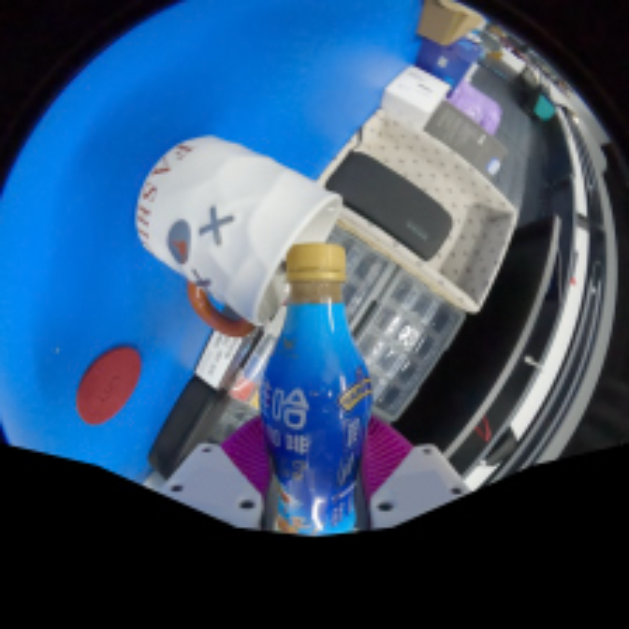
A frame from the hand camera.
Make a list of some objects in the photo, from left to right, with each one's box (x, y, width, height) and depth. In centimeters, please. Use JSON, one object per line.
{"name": "white mug", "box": [135, 138, 208, 199], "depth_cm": 8.8}
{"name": "white box", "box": [197, 331, 47, 59], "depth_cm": 34.0}
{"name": "beige fabric storage box", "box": [320, 110, 197, 202], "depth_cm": 41.5}
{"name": "black rectangular case", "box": [326, 152, 126, 109], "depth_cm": 35.5}
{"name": "clear plastic organizer box", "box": [329, 227, 137, 194], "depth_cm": 46.1}
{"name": "dark gray box", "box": [424, 101, 84, 79], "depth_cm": 34.5}

